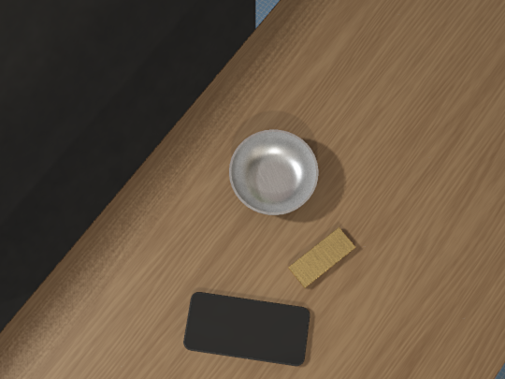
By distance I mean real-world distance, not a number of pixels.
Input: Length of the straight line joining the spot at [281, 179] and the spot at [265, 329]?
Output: 7.8 inches.
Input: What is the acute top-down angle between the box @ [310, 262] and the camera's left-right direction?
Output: 38 deg.
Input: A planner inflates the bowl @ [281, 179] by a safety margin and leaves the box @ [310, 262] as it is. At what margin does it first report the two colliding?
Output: 2.1 inches.
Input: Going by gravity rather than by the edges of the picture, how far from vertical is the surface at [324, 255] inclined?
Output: 90 deg.
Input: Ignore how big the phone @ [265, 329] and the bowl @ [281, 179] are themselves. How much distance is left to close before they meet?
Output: 4.3 inches.
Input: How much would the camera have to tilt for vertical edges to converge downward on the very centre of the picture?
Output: 16 deg.
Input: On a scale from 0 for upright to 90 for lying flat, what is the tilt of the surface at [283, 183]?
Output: 90 deg.
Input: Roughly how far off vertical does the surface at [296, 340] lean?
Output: 90 deg.
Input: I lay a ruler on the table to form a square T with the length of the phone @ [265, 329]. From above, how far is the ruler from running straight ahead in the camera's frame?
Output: 8 deg.
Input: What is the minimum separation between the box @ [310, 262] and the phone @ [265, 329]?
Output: 0.9 inches.
